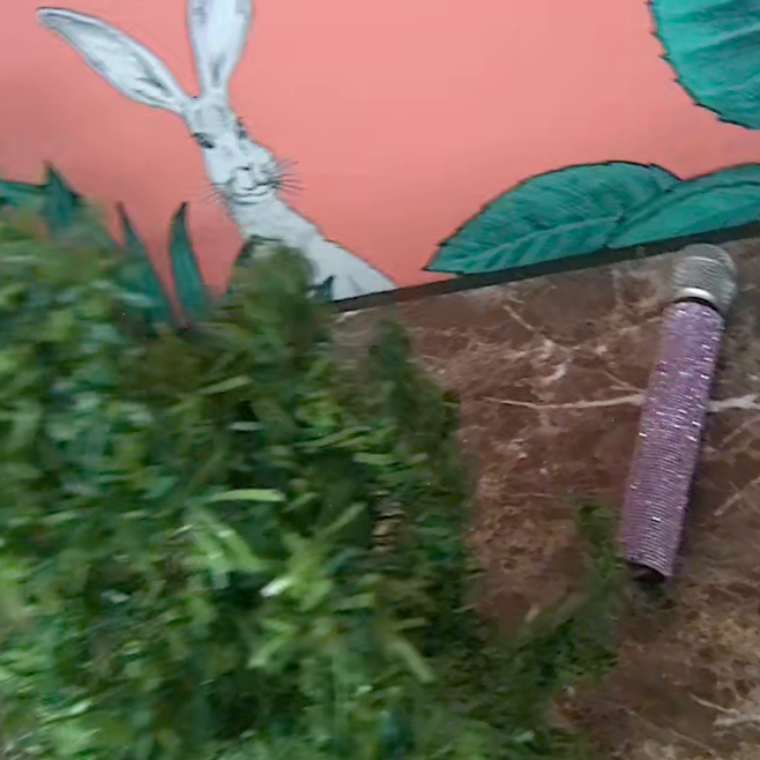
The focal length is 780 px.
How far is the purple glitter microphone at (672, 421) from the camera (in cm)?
53.0
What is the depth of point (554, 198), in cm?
66.1
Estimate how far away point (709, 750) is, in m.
0.418
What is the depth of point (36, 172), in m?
0.679
